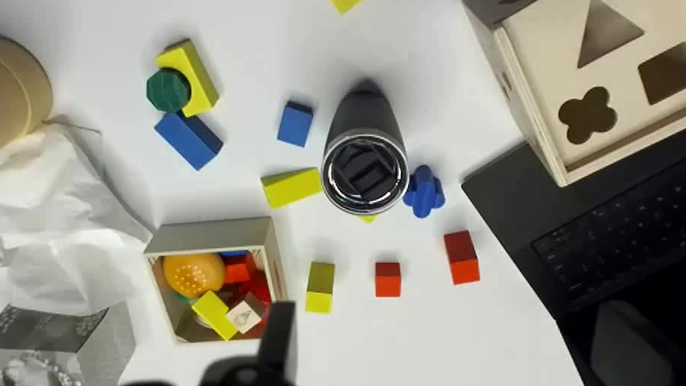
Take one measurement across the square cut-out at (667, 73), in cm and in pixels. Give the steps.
True size ≈ 3.3 cm
Edge pixels: (658, 54), (677, 92)
Size in pixels = √((677 − 658)² + (92 − 54)²) = 42 px
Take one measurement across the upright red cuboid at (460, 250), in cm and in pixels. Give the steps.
True size ≈ 6.0 cm
Edge pixels: (456, 231), (467, 283)
Size in pixels = √((467 − 456)² + (283 − 231)²) = 53 px
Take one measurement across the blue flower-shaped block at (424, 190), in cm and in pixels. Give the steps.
True size ≈ 4.1 cm
Edge pixels: (407, 205), (438, 179)
Size in pixels = √((438 − 407)² + (205 − 179)²) = 40 px
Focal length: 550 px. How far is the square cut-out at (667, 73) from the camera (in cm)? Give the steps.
Depth = focal length × true size ÷ size in pixels = 550 × 3.3 ÷ 42 = 43.2 cm
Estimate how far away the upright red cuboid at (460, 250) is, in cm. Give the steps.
Depth = focal length × true size ÷ size in pixels = 550 × 6.0 ÷ 53 = 62.3 cm
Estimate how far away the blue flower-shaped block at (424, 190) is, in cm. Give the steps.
Depth = focal length × true size ÷ size in pixels = 550 × 4.1 ÷ 40 = 56.4 cm
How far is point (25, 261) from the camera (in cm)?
59.4
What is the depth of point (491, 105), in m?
0.55
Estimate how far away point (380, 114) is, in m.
0.48
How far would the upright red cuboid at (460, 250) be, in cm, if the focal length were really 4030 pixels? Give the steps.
Depth = focal length × true size ÷ size in pixels = 4030 × 6.0 ÷ 53 = 456.2 cm
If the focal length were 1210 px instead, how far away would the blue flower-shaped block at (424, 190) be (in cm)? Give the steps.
Depth = focal length × true size ÷ size in pixels = 1210 × 4.1 ÷ 40 = 124.0 cm
